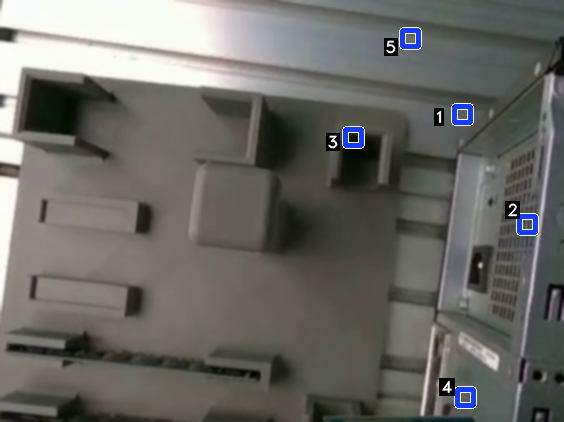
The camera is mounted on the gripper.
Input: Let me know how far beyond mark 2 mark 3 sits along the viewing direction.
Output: Approximately 0.123 m
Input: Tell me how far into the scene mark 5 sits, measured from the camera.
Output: Approximately 0.363 m
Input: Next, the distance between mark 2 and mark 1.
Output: Approximately 0.169 m
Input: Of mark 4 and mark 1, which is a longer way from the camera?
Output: Mark 1
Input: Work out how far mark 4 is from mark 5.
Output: Approximately 0.217 m
